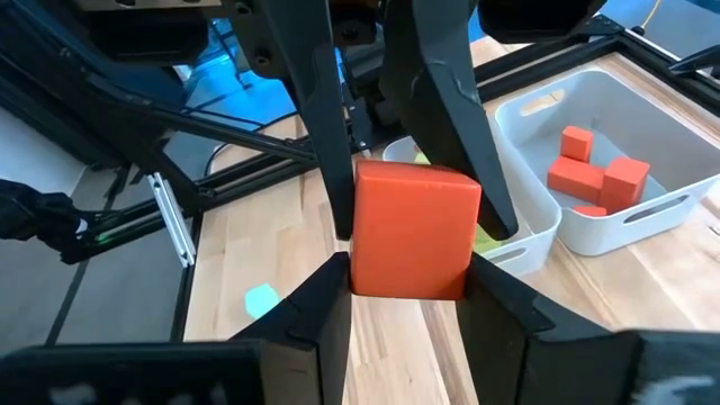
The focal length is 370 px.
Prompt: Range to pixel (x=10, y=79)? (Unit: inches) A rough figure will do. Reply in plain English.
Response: Looking through the camera, pixel (x=10, y=79) is about 90 in away.

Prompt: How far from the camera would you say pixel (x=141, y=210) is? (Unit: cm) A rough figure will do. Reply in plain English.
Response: The camera sees pixel (x=141, y=210) at a depth of 68 cm.

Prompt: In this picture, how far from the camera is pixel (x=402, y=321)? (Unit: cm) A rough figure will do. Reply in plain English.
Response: The camera sees pixel (x=402, y=321) at a depth of 40 cm.

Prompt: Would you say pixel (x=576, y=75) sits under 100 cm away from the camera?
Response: yes

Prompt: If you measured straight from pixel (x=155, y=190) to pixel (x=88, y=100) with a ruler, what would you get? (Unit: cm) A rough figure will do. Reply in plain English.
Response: The estimated distance from pixel (x=88, y=100) to pixel (x=155, y=190) is 16 cm.

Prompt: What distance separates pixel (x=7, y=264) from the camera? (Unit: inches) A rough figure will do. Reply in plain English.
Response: The distance from the camera to pixel (x=7, y=264) is 97 in.

